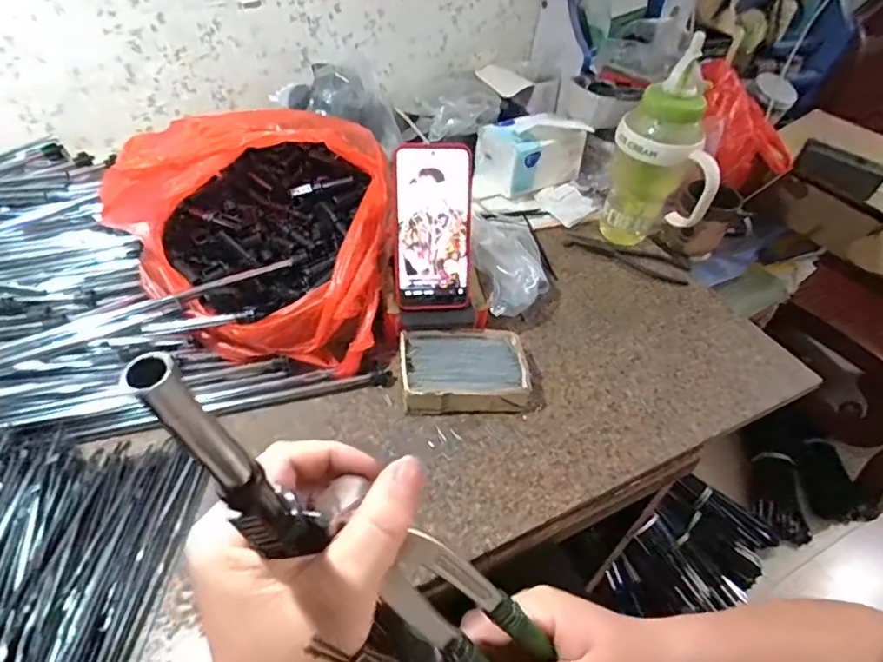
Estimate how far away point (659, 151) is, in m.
0.649
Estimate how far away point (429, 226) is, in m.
0.542
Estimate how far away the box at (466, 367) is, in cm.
56.5
